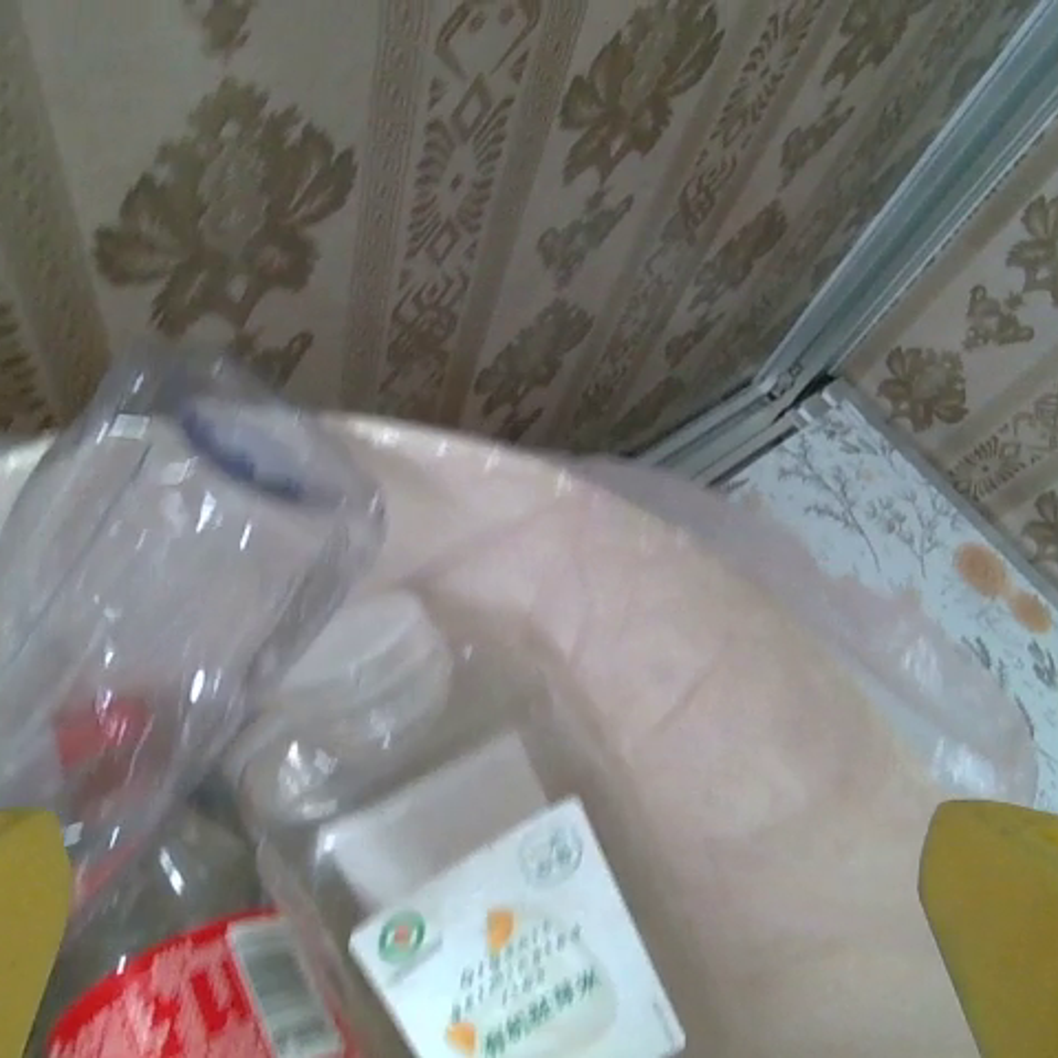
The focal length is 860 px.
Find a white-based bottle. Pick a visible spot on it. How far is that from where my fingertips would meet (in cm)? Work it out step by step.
Where the fingertips would meet: at (493, 844), depth ≈ 9.4 cm
White-based bottle: at (457, 860), depth ≈ 20.5 cm
Ahead = object depth - fingertip depth = 20.5 - 9.4 = 11.1 cm
Right of the fingertips ≈ -0.7 cm
Down from the fingertips ≈ 4.5 cm
Distance = √(ahead² + right² + down²) = √(11.1² + (-0.7)² + 4.5²) = 12.0 cm
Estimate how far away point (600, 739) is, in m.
0.235
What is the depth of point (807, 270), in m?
0.540
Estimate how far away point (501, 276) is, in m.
0.308
